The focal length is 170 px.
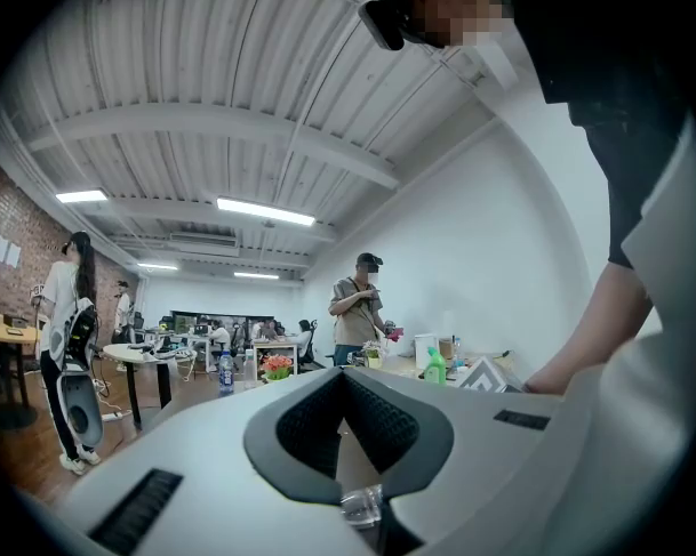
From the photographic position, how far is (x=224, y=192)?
7.107ft

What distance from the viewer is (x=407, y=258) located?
2.02 metres

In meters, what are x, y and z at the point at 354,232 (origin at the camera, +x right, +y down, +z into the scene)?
(0.123, -0.814, 2.990)

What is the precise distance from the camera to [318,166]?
6.707 feet

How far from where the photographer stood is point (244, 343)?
15.088 ft

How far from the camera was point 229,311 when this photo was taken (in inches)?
171.07

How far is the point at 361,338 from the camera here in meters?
1.36

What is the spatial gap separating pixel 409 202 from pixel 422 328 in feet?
5.04

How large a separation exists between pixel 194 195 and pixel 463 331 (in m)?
4.04

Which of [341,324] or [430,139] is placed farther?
[430,139]

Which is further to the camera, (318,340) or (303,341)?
(318,340)

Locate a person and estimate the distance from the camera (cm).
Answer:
[361,311], 143.8 cm

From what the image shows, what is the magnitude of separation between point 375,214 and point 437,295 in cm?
152.4

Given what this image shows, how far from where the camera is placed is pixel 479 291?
1.27 metres

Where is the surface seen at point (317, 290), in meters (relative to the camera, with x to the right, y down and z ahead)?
(-0.806, 0.329, 4.428)

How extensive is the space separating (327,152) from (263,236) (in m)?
2.86

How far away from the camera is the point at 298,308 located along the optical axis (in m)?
5.29

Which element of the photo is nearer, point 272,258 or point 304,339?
point 304,339
